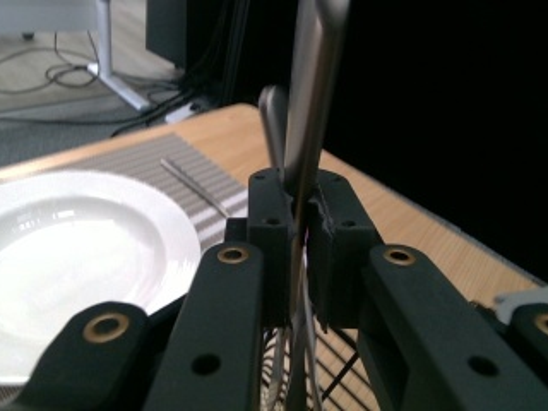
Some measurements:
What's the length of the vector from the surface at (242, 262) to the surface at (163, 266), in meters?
0.263
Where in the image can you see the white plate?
(52, 257)
